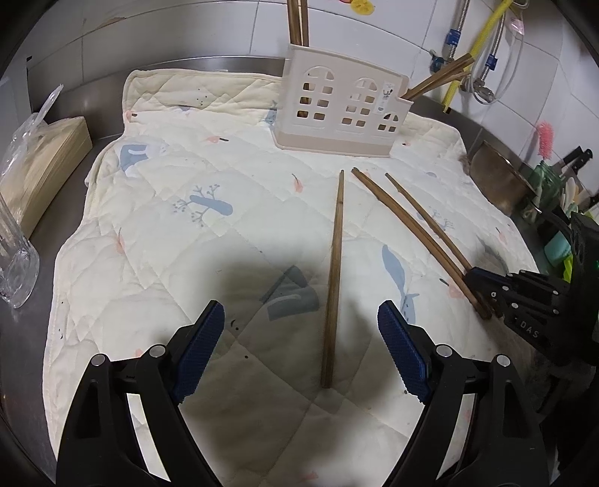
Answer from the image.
The point at <203, 182> or the point at <343, 342>: which one is farther away from the camera?

point at <203, 182>

The point at <343, 342> from the point at <320, 306>, distance (centimetres)?

3.1

how far is it the point at <412, 90> to the point at <203, 182>
Give it in centimetres.

30.9

